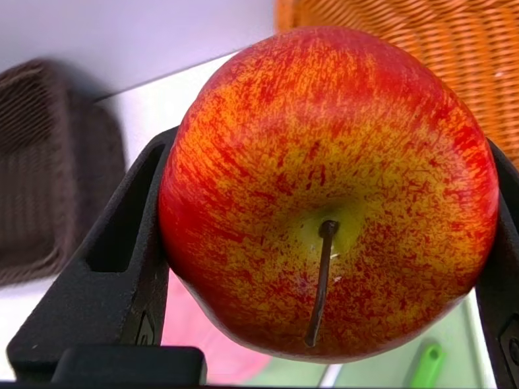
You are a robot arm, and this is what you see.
**Question:** Would making a life-size cutout of the dark basket at column 4, row 159 as large as the apple really is require scaling it up?
**Answer:** No.

**Question:** Is the arm more likely to bump nearby things while moving the apple than while moving the dark basket at column 4, row 159?
**Answer:** No.

